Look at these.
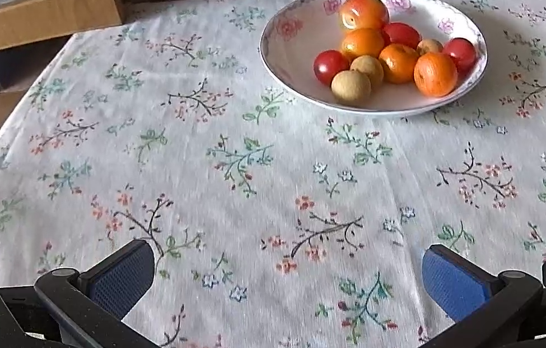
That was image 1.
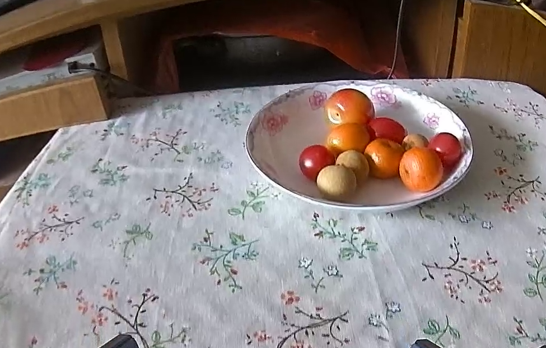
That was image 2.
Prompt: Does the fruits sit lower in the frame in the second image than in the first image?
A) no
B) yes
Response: B

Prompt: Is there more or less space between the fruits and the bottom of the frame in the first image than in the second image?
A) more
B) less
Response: A

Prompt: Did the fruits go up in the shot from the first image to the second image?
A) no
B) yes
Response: A

